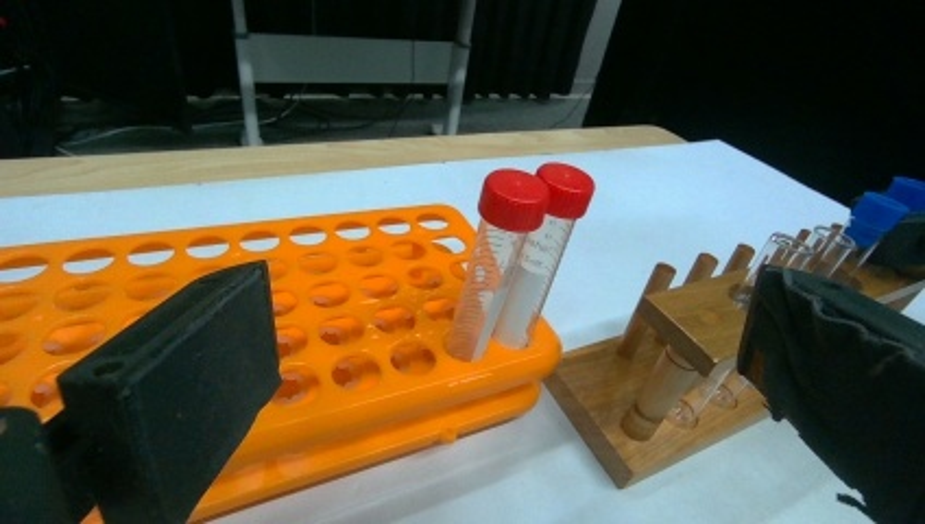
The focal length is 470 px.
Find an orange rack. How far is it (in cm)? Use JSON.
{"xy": [376, 398], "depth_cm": 16.7}
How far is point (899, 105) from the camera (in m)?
0.84
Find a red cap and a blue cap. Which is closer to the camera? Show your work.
Red cap: pixel (515, 193), depth ~ 14.1 cm
Blue cap: pixel (878, 212), depth ~ 19.5 cm
Compare the depths: 14.1 < 19.5
Answer: red cap
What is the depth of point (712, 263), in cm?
23.2
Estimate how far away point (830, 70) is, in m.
0.93
